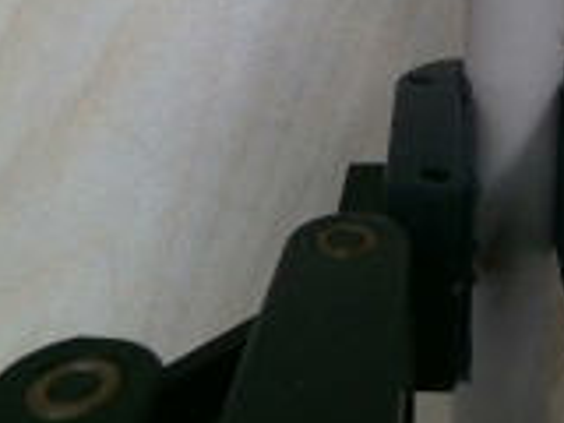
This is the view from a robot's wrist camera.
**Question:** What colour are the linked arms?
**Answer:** Black

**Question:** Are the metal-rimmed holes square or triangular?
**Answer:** Round

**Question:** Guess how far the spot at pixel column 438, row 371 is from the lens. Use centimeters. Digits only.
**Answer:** 8.7

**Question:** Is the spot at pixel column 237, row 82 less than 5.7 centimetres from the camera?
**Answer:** No.

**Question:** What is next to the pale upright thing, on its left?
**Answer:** Gripper

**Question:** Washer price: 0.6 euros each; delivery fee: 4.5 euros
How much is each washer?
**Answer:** 0.6 euros

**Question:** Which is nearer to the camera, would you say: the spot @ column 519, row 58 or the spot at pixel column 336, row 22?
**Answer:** spot @ column 519, row 58

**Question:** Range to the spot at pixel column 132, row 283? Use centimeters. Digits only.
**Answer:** 14.2

